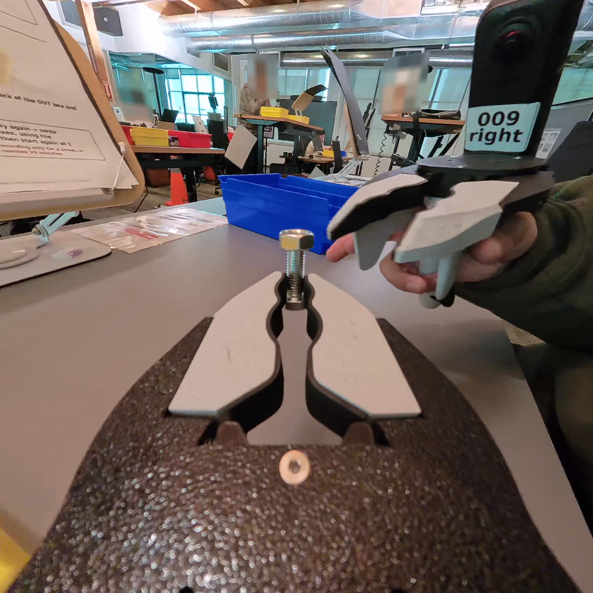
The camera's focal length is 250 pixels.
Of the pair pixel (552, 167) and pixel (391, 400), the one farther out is pixel (552, 167).
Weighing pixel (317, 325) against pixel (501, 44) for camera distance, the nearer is pixel (317, 325).
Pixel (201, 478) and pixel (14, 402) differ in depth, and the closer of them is pixel (201, 478).
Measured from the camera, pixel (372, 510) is 0.043 m away.
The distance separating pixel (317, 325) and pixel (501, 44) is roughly 0.198 m.
